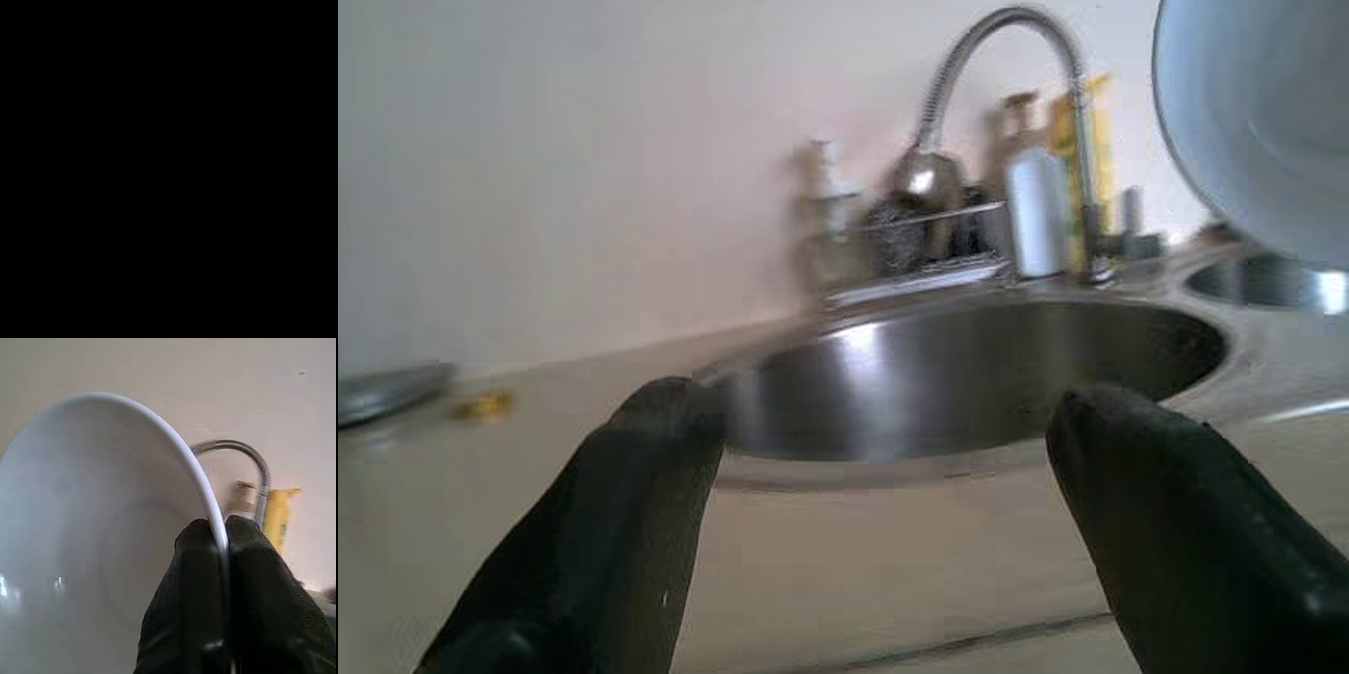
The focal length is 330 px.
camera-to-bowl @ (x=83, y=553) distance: 167 mm.
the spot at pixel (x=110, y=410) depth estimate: 118 mm.
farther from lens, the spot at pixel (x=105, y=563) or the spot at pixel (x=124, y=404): The spot at pixel (x=105, y=563).
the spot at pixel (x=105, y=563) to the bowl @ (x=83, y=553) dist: 12 mm.
